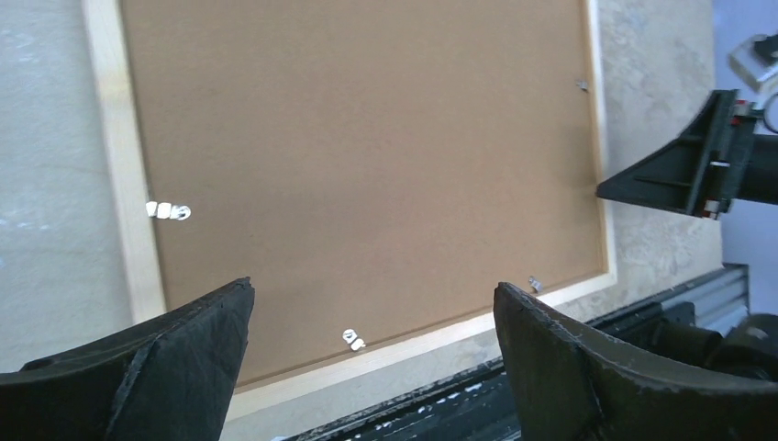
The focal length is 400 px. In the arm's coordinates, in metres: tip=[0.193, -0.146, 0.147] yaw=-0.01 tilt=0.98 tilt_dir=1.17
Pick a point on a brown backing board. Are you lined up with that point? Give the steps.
Brown backing board: pixel (365, 129)
Where the gripper would land if lowered straight down: (283, 266)
Gap right in the picture ≈ 0.057 m
Gap up in the picture ≈ 0.100 m
Picture right, in the arm's axes = (cos(yaw), sin(yaw)) = (cos(-0.01), sin(-0.01)) = (1.000, -0.010)
Picture up, in the arm's axes = (-sin(yaw), cos(yaw)) = (0.010, 1.000)
Move = gap right · picture right + gap up · picture up = 0.057 · (1.000, -0.010) + 0.100 · (0.010, 1.000) = (0.058, 0.099) m
Goal = tip + move = (0.193, -0.146) + (0.058, 0.099) = (0.251, -0.047) m
Distance to move = √(0.058² + 0.099²) = 0.115 m
Lined up (within 0.02 m)? 0.115 ≥ 0.02, so no
